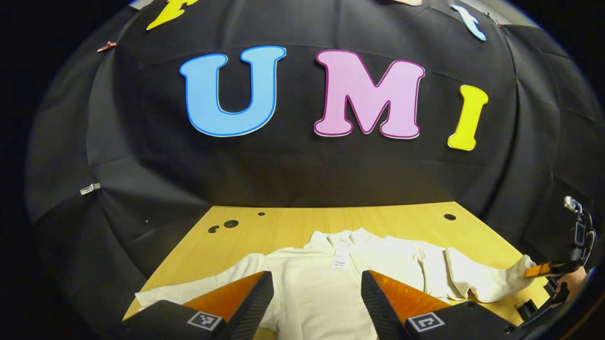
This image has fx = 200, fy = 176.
Query: Give me the direct distance from the bench at x=288, y=221 to the white tag at x=341, y=258. Reply in plain English.
Result: Just about 26.6 cm.
Query: What is the distance between the camera and the point at x=299, y=115? Reply in plain English.
Result: Approximately 57.2 cm.
Query: How far back from the lens is the bench at x=288, y=221? Reply in plain English.
Result: Approximately 66.9 cm.
Query: What's the depth of the point at x=291, y=163 in this frame? Reply in plain English.
Result: I'd say 65.3 cm.
Query: Given the white tag at x=341, y=258 and the point at x=235, y=279, return the one farther from the camera. Reply in plain English.
Result: Farther: the white tag at x=341, y=258
